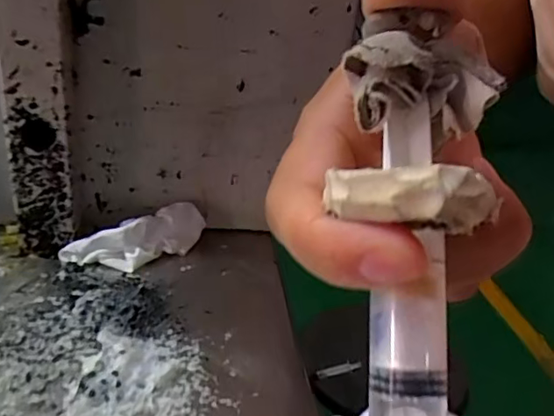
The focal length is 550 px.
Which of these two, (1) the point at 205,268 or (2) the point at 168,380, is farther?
(1) the point at 205,268

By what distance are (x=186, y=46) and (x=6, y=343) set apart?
226 millimetres

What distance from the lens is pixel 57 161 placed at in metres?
0.373

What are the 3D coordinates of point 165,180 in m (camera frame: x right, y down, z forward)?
(-0.089, -0.022, 0.437)

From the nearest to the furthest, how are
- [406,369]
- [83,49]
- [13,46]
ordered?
[406,369]
[13,46]
[83,49]

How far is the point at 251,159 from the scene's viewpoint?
1.440 feet

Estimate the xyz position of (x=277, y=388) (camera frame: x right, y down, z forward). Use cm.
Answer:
(0.0, 10.3, 31.7)

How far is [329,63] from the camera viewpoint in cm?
41.0

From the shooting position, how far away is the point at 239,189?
0.453 metres

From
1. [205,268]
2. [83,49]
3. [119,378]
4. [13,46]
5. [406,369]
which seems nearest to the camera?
[406,369]

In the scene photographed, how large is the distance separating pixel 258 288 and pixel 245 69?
157 millimetres

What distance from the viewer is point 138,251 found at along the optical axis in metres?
0.402

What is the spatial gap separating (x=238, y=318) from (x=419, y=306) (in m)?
0.258

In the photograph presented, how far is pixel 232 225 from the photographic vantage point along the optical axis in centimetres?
47.3

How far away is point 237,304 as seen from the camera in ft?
1.248

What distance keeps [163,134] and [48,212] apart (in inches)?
3.97

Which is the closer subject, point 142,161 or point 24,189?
point 24,189

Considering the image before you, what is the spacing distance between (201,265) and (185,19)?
17.7cm

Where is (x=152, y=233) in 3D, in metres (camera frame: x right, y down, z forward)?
(-0.093, 0.019, 0.413)

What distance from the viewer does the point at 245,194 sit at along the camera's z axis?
457mm

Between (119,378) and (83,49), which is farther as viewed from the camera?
(83,49)

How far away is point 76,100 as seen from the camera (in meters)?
0.391

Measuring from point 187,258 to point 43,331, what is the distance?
12.2 cm
